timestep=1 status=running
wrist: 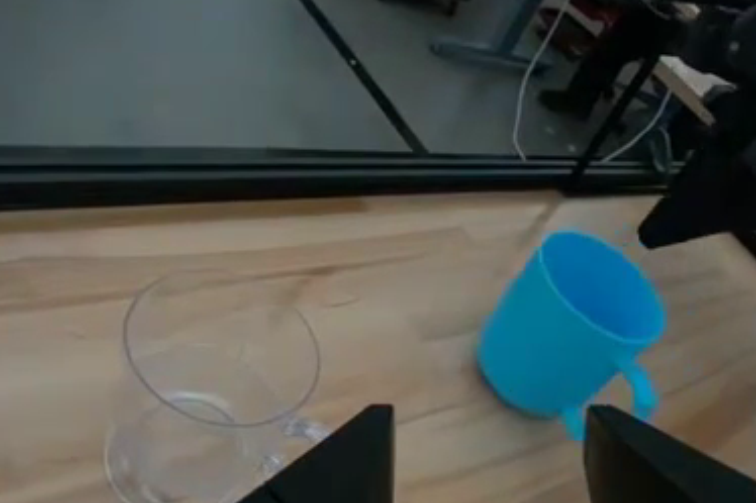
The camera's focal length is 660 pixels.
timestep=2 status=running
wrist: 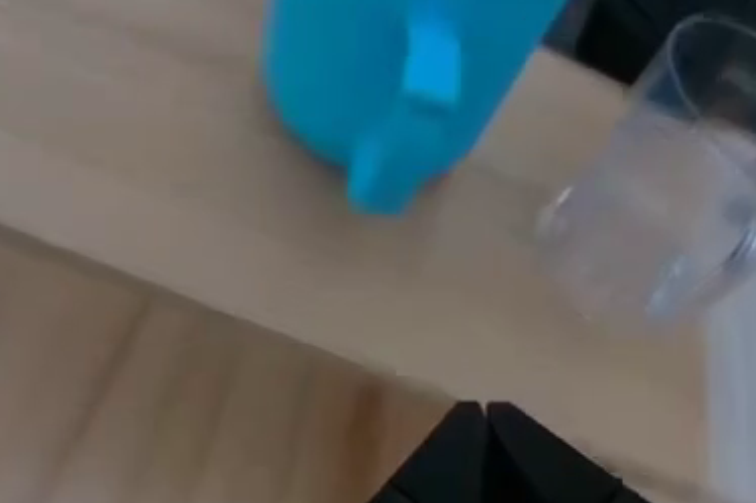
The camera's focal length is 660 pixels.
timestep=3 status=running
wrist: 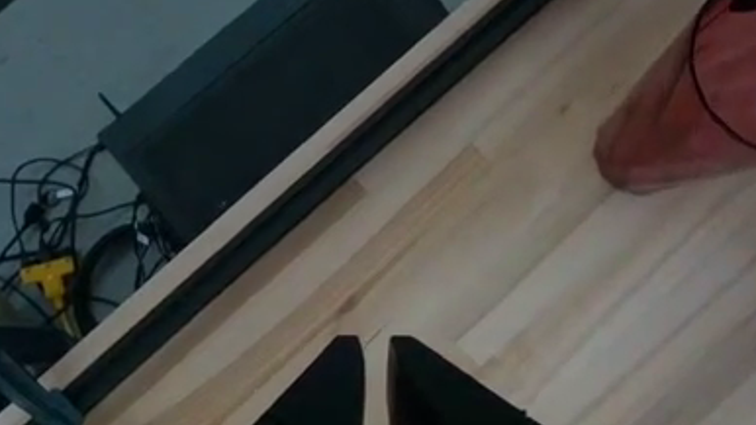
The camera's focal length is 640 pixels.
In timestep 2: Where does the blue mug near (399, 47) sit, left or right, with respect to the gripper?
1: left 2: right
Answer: 1
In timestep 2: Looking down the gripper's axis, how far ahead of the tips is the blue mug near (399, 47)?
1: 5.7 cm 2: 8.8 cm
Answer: 2
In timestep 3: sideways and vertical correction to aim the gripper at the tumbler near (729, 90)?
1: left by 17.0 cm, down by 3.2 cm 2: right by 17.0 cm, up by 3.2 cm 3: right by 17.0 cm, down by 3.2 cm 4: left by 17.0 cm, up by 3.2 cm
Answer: 2
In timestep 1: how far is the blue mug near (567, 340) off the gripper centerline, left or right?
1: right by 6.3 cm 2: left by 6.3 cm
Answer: 1
